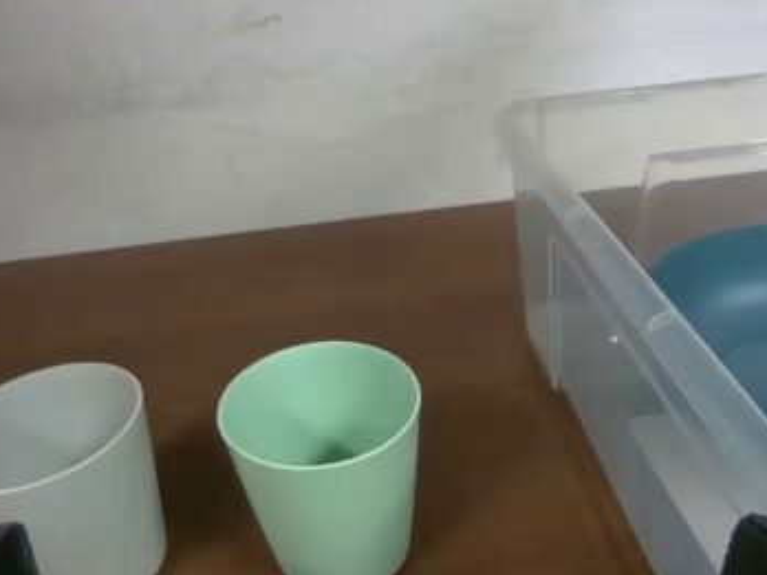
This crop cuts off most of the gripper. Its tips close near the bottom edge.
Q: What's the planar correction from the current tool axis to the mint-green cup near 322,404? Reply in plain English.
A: The sideways and vertical offset from the gripper's axis to the mint-green cup near 322,404 is 1.2 in to the left and 4.1 in down.
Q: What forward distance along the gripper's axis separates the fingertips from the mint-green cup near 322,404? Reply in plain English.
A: Moving straight along its axis, the tool tip reaches the level of the mint-green cup near 322,404 after 7.6 in.
